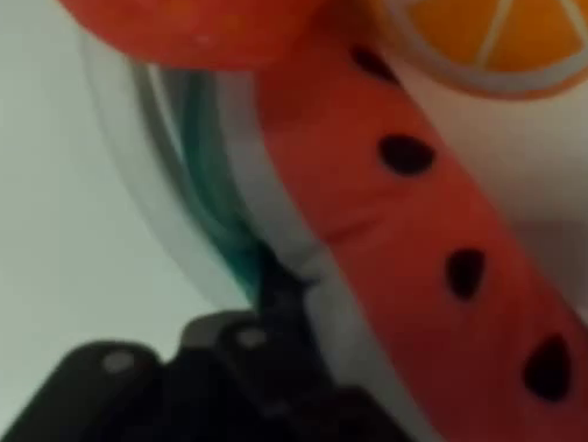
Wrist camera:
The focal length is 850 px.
From the viewpoint of this shot, is the watermelon toy seen at (342, 184) under 10 in away? Reply YES or NO.

YES

What's the range from the camera to the surface at (39, 338)? I need it in inches.

about 8.7 in

What's the camera depth reading for the surface at (491, 34)? I need it in inches.

about 5.1 in

Of the surface at (71, 102) and the surface at (557, 409), which lies nearer to the camera?

the surface at (557, 409)

Looking at this photo, what's the depth of the surface at (508, 281)? I need it in inches.

about 5.5 in

Next, the distance between the watermelon toy seen at (342, 184) and the surface at (557, 409). I need it in inches.

about 1.9 in

Determine whether the surface at (168, 239) is positioned at a distance of less than 10 in from the camera. Reply YES or NO.

YES

Let me know the depth of the surface at (135, 140). I need it in inches.

about 7.4 in

